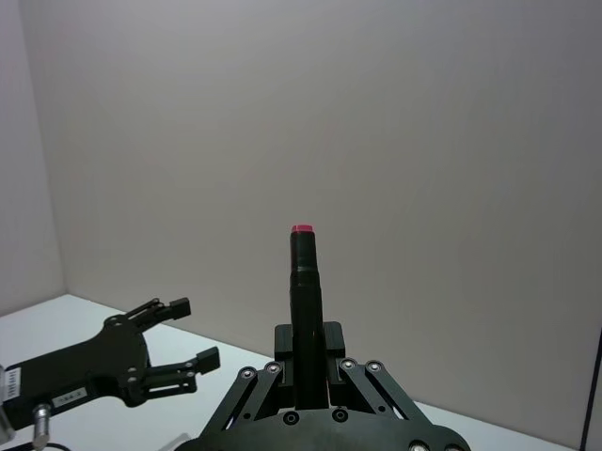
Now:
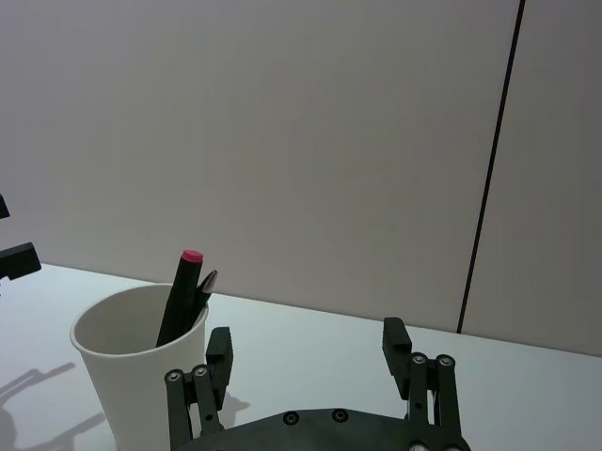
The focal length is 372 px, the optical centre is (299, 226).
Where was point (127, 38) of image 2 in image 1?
[270, 158]
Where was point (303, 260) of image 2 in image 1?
[412, 354]
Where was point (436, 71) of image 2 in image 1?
[551, 198]
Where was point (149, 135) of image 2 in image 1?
[279, 233]
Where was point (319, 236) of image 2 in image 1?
[429, 334]
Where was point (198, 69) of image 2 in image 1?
[326, 185]
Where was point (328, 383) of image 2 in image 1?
out of view
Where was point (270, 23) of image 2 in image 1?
[392, 152]
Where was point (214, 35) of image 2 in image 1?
[343, 159]
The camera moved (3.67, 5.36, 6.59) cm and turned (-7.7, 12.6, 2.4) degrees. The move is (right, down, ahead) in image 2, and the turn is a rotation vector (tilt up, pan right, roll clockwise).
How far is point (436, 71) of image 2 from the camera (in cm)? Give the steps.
Same point in image 1: (551, 198)
Lens distortion: small
Corrected for the turn = (551, 198) rotated by (7.7, -12.6, -2.4) degrees = (447, 145)
Shift in y = 145 − 71 = 74 px
Pixels from centre = 145 − 226 = -81 px
Depth = (focal length × move down − pixels from centre × move ahead) / shift = (372 × 5.36 − (-81) × 6.59) / 74 = (1993.92 − (-533.79)) / 74 = 2527.71 / 74 = 34.2 cm
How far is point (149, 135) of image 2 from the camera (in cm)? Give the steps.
Same point in image 1: (279, 233)
Lens distortion: small
Corrected for the turn = (279, 233) rotated by (7.7, -12.6, -2.4) degrees = (193, 185)
Shift in y = 185 − 135 = 50 px
Pixels from centre = 185 − 226 = -41 px
Depth = (focal length × move down − pixels from centre × move ahead) / shift = (372 × 5.36 − (-41) × 6.59) / 50 = (1993.92 − (-270.19)) / 50 = 2264.11 / 50 = 45.3 cm
